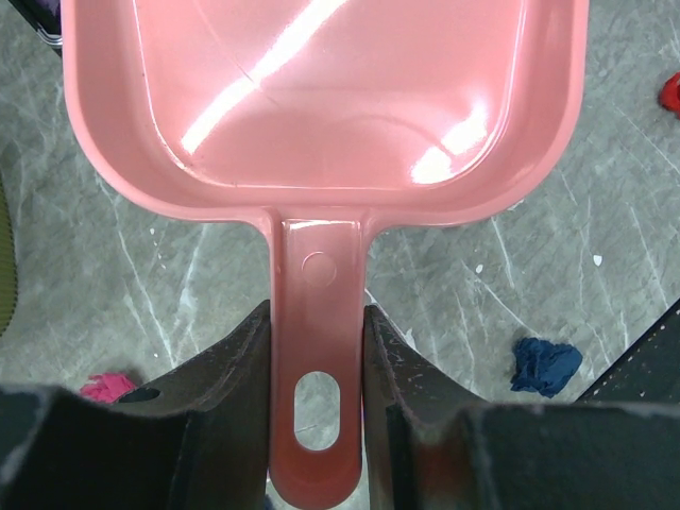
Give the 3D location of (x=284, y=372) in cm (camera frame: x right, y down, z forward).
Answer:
(-1.5, 3.1, 12.2)

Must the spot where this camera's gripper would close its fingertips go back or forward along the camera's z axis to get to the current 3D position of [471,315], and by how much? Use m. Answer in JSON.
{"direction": "forward", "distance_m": 0.224}

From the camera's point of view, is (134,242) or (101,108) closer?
(101,108)

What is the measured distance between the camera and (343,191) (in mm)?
145

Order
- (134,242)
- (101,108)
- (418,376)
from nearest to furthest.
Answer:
(418,376) → (101,108) → (134,242)

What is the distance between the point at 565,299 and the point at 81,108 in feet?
1.23

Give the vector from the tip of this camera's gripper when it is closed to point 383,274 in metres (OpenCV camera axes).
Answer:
(0.040, -0.003, 0.221)

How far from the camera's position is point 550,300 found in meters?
0.38

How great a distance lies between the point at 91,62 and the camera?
127mm

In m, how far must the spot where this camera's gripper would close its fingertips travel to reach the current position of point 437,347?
0.24

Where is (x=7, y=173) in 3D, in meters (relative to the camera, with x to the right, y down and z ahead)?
(-0.256, -0.063, 0.351)

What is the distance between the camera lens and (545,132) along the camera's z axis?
4.90 inches

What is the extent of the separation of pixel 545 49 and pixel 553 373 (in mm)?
295

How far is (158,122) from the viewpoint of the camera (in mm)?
145

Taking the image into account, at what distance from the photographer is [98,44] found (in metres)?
0.13

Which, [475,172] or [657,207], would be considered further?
[657,207]

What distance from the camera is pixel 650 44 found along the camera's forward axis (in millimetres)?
423

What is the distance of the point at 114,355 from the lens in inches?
13.50

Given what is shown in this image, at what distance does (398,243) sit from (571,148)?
179 mm

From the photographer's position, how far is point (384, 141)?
0.474 ft

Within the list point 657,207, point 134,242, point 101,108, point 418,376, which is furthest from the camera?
point 657,207

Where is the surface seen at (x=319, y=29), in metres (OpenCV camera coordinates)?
(-0.006, -0.069, 0.140)

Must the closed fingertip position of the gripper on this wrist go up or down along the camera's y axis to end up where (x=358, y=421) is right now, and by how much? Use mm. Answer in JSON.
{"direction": "down", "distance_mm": 27}

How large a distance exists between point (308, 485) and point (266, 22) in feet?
0.44

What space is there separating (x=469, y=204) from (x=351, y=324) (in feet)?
0.15

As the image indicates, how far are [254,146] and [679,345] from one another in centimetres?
41.4

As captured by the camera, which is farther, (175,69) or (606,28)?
(606,28)
